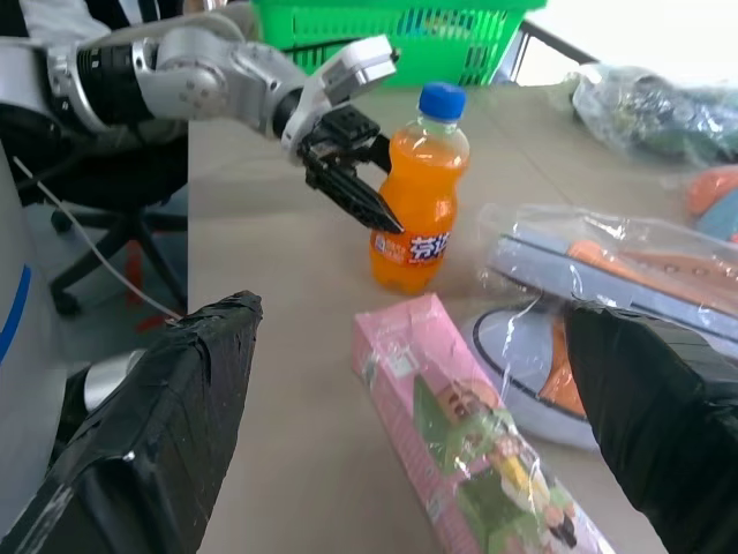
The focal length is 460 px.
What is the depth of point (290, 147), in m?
0.344
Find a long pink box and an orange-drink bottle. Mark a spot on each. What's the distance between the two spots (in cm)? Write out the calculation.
Long pink box: pixel (492, 501), depth ≈ 21.1 cm
Orange-drink bottle: pixel (429, 150), depth ≈ 29.9 cm
Gap across the image ≈ 18.9 cm
Depth gap = 29.9 - 21.1 = 8.8 cm
Straight-line distance = √(gap across the image² + depth gap²) = √(18.9² + 8.8²) = 20.8 cm
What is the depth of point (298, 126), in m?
0.337
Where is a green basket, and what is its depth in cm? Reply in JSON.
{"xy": [450, 43], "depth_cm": 65.1}
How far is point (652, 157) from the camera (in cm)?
56.4
